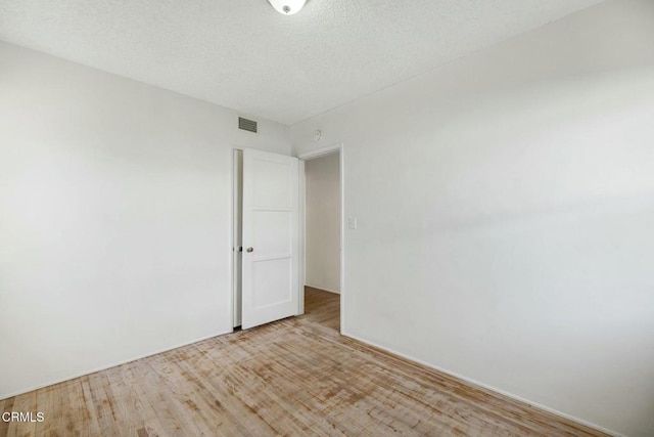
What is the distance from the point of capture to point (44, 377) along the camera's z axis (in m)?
2.11

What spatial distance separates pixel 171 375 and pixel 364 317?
1.83 m

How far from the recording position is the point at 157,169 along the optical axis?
8.75 ft

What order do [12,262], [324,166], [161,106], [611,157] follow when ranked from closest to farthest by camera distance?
[611,157], [12,262], [161,106], [324,166]

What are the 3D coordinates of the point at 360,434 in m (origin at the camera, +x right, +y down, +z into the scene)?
(0.20, 1.31, 1.64)

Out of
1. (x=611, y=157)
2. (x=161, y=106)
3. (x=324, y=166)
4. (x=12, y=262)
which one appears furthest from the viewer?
(x=324, y=166)

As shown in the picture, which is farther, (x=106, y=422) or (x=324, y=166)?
(x=324, y=166)

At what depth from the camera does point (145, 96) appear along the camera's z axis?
260 centimetres

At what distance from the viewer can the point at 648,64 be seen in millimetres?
1550

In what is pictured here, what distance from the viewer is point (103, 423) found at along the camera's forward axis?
1738 millimetres

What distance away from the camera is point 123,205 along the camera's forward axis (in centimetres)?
246

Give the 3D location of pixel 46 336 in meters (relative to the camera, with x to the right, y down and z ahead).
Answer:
(-2.19, 0.92, 2.12)

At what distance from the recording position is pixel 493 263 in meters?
2.06

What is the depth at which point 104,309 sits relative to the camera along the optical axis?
2367 mm

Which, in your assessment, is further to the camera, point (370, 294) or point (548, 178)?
point (370, 294)

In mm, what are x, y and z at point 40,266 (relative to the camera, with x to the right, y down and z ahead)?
(-2223, 372, 2104)

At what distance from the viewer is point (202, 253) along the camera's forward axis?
2.95 metres

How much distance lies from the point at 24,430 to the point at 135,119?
2405 mm

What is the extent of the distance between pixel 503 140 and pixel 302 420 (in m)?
2.41

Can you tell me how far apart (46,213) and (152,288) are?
1008 millimetres

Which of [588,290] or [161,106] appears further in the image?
[161,106]

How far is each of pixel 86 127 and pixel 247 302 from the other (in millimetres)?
2243

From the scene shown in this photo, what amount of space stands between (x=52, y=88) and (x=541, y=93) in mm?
3687
